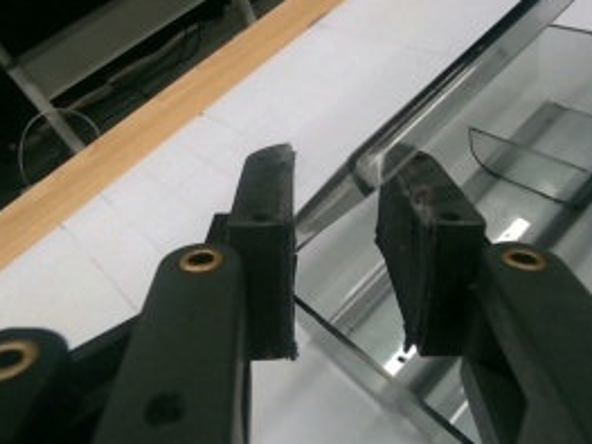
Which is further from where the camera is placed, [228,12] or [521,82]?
[228,12]

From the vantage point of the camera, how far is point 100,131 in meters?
1.762

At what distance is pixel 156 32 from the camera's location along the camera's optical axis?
1.622 m

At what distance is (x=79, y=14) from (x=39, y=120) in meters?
0.335

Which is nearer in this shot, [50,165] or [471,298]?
[471,298]

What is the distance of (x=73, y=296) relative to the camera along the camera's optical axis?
273mm

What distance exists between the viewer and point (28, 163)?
5.218 ft

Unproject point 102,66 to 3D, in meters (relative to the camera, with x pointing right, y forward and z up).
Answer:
(-0.609, 1.556, 0.491)

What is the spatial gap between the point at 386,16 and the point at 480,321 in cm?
33.5

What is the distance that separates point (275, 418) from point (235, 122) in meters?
0.204

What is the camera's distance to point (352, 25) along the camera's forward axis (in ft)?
1.218

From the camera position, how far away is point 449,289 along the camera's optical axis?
0.277 ft

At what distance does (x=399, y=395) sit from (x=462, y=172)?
0.126 metres

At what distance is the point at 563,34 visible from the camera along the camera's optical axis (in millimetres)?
220

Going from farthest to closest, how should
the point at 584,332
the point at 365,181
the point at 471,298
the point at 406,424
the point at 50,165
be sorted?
the point at 50,165, the point at 406,424, the point at 365,181, the point at 471,298, the point at 584,332

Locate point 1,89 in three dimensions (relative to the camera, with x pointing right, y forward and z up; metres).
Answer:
(-0.829, 1.394, 0.374)

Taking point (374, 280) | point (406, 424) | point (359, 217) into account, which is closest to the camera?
point (406, 424)

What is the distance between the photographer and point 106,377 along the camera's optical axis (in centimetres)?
7.1

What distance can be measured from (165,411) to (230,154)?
268 millimetres

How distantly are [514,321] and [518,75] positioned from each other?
0.712 feet

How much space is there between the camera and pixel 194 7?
5.457ft

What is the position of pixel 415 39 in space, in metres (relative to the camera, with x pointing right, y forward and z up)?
(0.083, 0.335, 0.126)

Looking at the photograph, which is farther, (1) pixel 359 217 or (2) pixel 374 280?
(1) pixel 359 217
